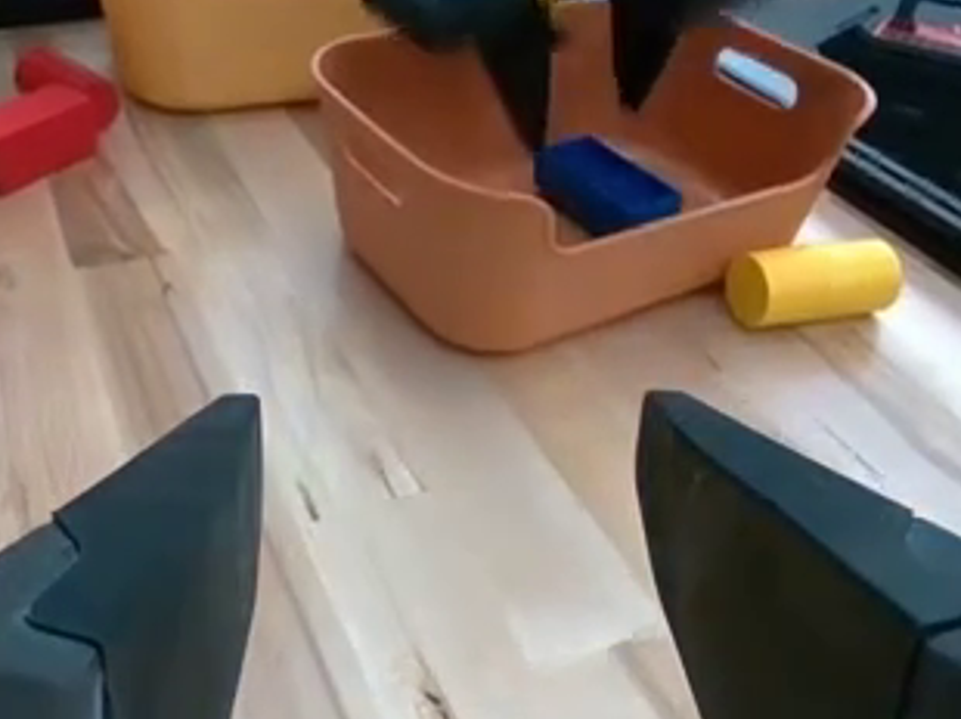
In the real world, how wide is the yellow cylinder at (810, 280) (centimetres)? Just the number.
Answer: 3
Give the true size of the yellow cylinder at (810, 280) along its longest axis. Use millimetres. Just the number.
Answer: 71
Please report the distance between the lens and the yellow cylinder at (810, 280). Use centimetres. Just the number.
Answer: 39
